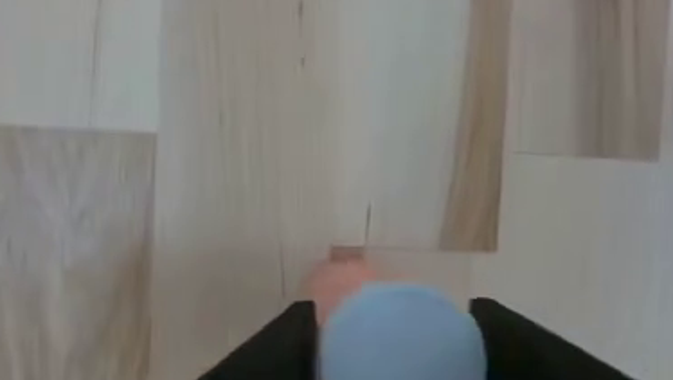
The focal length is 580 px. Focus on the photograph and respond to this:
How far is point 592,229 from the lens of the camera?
155 millimetres

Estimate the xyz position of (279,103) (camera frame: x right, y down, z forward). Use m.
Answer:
(-0.014, -0.021, 0.148)

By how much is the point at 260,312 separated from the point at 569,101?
98 millimetres

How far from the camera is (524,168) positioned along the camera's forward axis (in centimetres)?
15.3

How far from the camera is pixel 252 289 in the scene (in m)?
0.147

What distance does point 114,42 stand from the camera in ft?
0.473

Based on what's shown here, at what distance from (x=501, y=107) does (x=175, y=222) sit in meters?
0.088

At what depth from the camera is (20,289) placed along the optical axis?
0.464 ft

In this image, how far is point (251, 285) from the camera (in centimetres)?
14.7

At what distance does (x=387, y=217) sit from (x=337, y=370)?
0.067 meters

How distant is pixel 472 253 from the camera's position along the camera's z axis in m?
0.152

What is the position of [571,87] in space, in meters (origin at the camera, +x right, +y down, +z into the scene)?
(0.062, -0.027, 0.155)

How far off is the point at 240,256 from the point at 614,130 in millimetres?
104

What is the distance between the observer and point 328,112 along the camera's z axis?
0.149 m

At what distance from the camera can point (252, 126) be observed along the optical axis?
14.7 centimetres

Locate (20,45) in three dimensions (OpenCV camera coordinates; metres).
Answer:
(-0.076, -0.035, 0.142)

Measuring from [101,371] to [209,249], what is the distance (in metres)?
0.041
